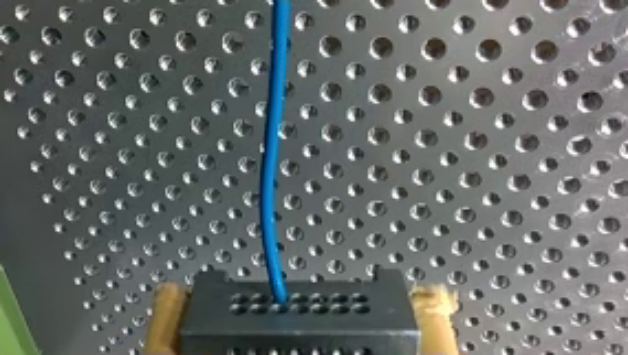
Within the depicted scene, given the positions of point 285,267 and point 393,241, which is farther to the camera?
point 285,267

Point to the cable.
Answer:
(272, 151)

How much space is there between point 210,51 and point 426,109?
92mm

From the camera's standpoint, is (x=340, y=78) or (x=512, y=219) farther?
(x=512, y=219)

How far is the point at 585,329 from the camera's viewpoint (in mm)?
334

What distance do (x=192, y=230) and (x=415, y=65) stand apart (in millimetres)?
144

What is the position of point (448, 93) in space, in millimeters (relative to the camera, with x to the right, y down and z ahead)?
(54, -33, 270)

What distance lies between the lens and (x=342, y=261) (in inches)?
13.15

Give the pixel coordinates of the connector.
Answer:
[298,345]

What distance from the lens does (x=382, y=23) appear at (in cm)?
25.7

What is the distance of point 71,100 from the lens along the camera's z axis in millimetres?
303

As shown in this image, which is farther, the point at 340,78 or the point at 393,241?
the point at 393,241

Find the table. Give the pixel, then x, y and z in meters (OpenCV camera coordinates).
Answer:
[571, 128], at (0.103, -0.019, 0.270)

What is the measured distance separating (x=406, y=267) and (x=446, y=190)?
5.2 centimetres

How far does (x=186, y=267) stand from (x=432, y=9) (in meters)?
0.190

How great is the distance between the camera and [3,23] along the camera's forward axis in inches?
11.20

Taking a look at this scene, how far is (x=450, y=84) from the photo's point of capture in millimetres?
268

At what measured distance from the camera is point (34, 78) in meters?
0.299

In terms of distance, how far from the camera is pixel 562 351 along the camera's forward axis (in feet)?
1.136

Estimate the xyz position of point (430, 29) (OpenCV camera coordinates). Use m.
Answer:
(0.044, -0.056, 0.256)
